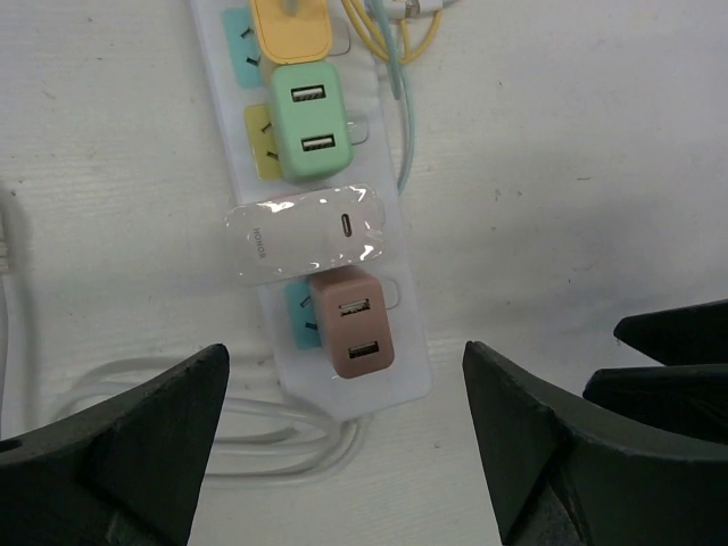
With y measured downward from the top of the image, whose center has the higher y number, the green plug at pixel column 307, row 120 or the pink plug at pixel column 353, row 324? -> the pink plug
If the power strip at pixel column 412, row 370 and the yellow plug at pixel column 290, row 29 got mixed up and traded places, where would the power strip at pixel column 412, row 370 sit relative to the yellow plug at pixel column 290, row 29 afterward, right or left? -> left
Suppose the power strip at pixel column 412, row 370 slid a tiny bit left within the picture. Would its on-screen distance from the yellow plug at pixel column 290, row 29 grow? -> no
